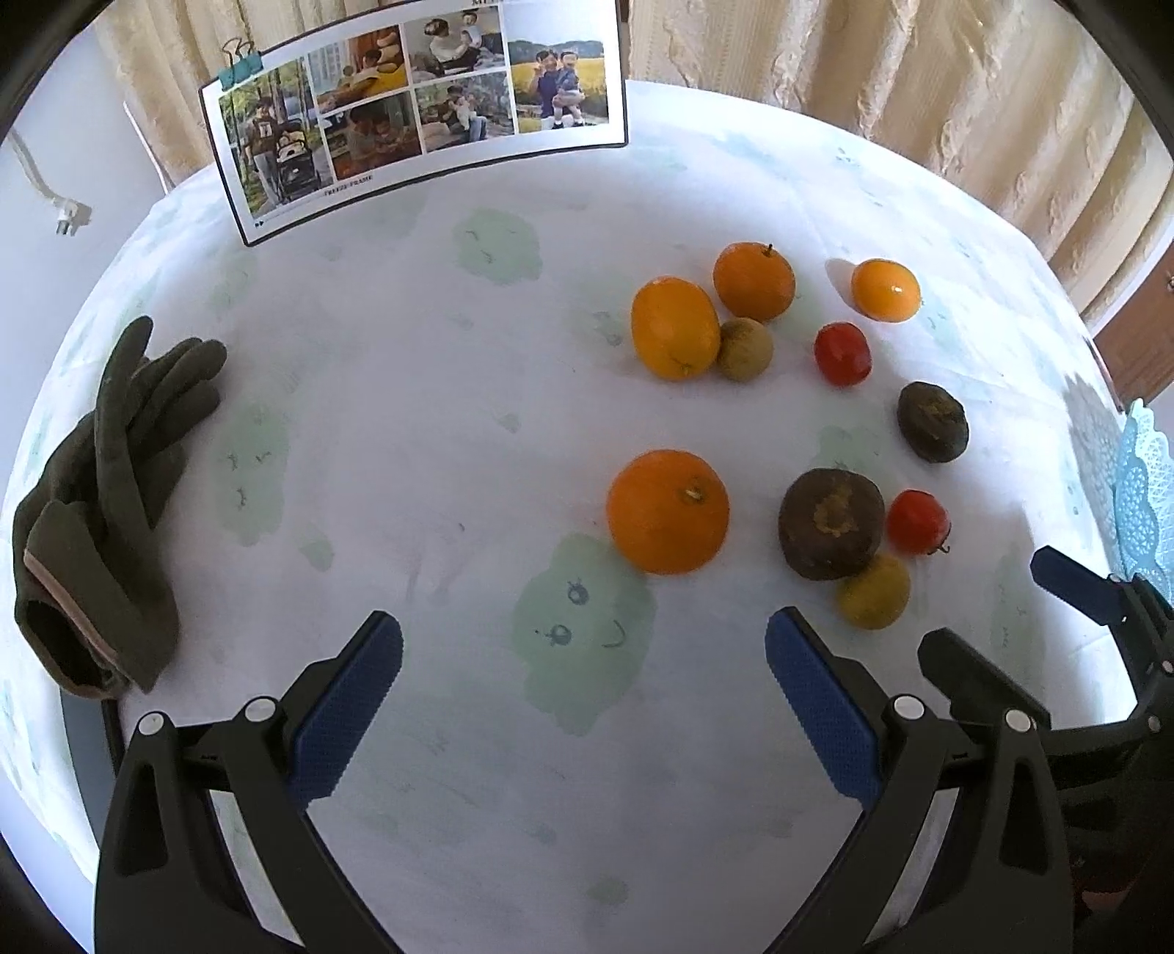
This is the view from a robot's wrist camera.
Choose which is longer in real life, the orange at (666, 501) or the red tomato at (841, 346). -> orange
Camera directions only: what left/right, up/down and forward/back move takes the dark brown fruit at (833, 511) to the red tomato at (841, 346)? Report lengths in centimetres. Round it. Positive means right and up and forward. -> +3, +7, +3
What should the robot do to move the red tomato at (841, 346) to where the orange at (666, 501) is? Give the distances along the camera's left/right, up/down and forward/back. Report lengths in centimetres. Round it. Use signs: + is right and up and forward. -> -9, -7, -4
